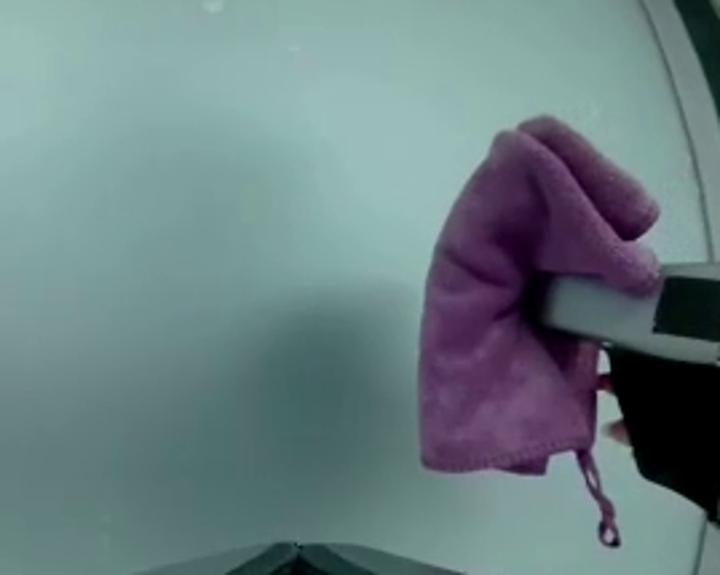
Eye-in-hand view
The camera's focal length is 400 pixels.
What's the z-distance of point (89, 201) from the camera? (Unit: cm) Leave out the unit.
14.4
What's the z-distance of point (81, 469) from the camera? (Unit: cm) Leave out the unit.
12.3
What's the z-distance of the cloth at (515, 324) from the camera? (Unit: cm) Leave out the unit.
14.6
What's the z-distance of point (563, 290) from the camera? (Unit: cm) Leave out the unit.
14.5
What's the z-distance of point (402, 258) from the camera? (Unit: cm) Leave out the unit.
21.7
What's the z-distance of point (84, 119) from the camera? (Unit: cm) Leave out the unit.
14.8
